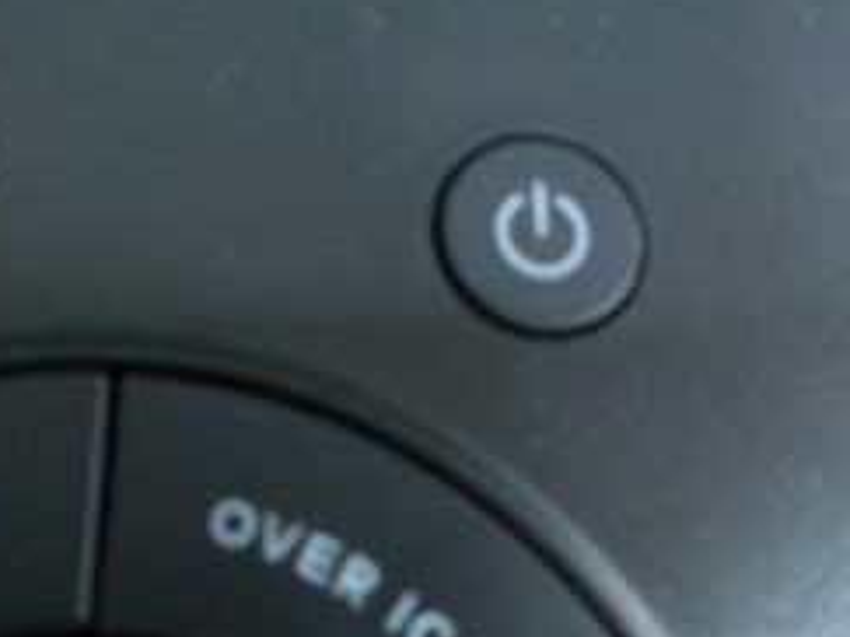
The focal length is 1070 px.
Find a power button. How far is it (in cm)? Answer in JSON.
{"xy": [540, 229], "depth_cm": 6.2}
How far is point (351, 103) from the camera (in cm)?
6.3
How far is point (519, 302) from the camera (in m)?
0.060
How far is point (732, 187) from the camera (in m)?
0.064
